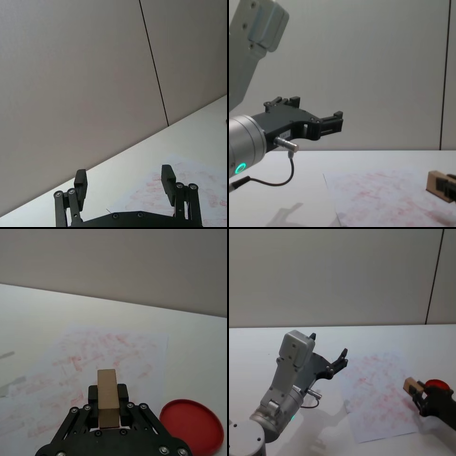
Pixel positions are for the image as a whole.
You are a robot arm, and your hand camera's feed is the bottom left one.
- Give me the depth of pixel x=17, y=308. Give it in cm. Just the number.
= 47.0
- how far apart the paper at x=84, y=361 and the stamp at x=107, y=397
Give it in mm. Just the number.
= 164
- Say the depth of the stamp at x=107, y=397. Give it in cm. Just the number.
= 15.3
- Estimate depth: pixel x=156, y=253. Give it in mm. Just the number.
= 447
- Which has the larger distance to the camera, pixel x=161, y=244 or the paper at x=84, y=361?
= pixel x=161, y=244
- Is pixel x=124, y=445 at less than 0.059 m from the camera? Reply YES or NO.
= NO
